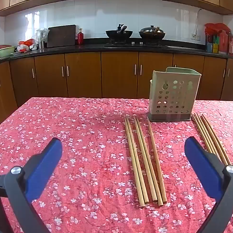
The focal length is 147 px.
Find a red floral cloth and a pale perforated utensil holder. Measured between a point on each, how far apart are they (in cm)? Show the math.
Red floral cloth: pixel (81, 133), depth ≈ 34.5 cm
Pale perforated utensil holder: pixel (174, 95), depth ≈ 37.4 cm
Difference in the image plane ≈ 25.4 cm
Depth difference = 37.4 - 34.5 = 2.9 cm
Straight-line distance = √(difference in the image plane² + depth difference²) = √(25.4² + 2.9²) = 25.6 cm
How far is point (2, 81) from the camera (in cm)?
122.9
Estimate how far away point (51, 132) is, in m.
0.34
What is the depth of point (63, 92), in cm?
153.2
